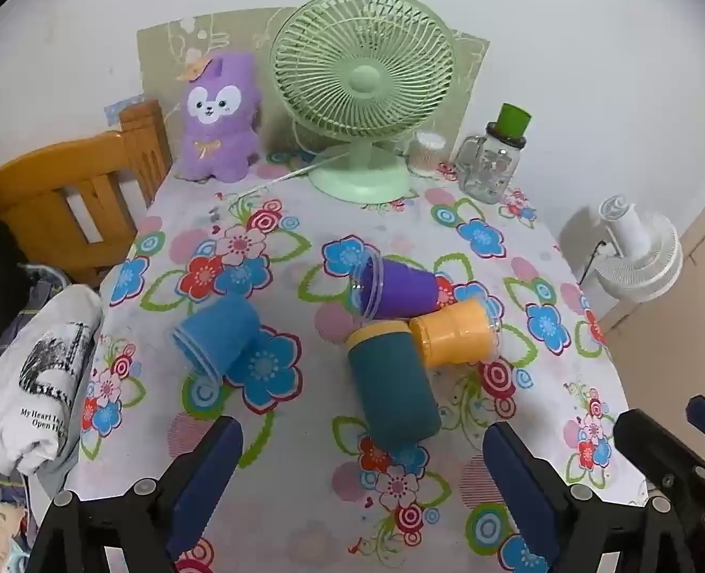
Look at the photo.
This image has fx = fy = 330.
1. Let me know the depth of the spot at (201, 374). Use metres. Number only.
0.303
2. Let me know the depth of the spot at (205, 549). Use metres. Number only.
0.196
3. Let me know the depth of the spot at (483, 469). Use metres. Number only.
0.272
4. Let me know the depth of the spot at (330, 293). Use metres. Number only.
0.385
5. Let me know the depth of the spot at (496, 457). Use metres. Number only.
0.093
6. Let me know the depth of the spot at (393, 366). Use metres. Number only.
0.279
